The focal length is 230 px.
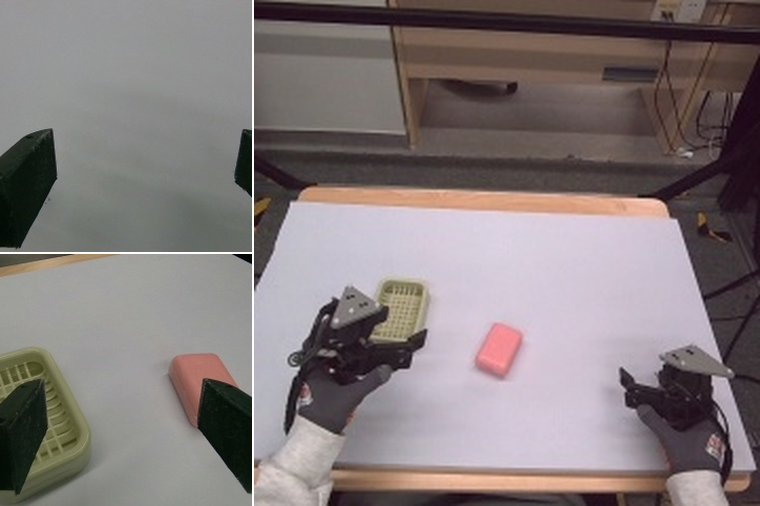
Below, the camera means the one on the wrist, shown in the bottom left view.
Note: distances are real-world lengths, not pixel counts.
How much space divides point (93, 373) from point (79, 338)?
0.059 metres

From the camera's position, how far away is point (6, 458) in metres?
0.064

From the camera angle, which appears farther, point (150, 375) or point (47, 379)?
point (150, 375)

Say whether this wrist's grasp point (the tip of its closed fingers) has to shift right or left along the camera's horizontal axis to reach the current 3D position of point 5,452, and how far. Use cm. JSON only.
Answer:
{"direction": "left", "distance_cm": 3.1}

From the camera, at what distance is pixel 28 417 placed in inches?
3.02

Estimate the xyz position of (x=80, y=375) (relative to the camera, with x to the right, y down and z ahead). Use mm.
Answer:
(-50, -5, 245)

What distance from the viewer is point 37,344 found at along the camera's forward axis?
0.263 m

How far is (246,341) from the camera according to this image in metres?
0.331

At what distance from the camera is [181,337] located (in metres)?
0.314

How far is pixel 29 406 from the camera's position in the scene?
0.077 m

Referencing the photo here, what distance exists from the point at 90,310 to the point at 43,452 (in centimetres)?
21.8

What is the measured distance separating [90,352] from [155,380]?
0.272 ft

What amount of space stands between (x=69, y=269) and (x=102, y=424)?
30.3 cm

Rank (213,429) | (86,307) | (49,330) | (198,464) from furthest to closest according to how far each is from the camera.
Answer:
(86,307), (49,330), (198,464), (213,429)

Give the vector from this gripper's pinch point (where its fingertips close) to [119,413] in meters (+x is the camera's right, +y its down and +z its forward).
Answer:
(-0.003, 0.025, 0.110)

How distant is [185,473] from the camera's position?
198mm

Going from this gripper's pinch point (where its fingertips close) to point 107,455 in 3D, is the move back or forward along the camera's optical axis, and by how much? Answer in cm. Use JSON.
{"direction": "forward", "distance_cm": 8.2}

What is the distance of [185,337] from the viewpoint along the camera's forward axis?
12.43 inches

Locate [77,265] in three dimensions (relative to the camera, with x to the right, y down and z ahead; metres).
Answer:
(-0.088, -0.204, 0.398)

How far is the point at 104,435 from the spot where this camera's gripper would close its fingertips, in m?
0.103

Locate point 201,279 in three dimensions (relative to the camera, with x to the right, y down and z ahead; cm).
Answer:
(13.4, -18.2, 43.0)

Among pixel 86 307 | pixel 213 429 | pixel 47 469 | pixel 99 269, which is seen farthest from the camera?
pixel 99 269

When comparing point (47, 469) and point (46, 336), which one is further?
point (46, 336)

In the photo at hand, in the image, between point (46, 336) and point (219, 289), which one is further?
point (219, 289)

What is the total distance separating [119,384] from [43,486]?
12.4 cm

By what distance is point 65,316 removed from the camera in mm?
304

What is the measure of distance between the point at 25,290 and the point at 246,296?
0.365 meters
